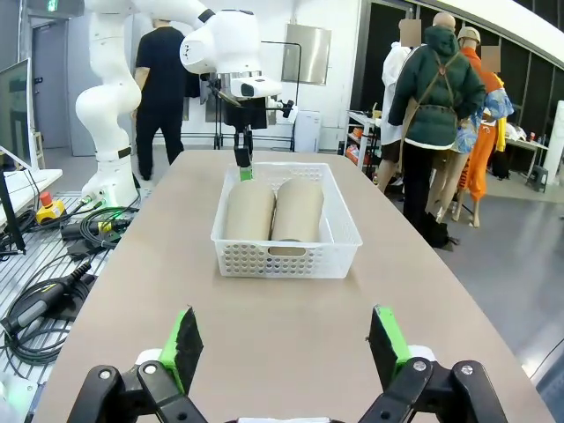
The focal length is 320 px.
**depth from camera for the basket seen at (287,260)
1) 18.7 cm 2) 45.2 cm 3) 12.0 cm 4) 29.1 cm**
2

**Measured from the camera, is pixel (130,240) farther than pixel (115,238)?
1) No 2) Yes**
1

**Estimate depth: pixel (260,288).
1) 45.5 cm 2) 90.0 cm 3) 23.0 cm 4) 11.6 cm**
1

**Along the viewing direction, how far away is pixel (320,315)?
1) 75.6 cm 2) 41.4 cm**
2

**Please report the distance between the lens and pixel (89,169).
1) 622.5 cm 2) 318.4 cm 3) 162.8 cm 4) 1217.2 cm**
2

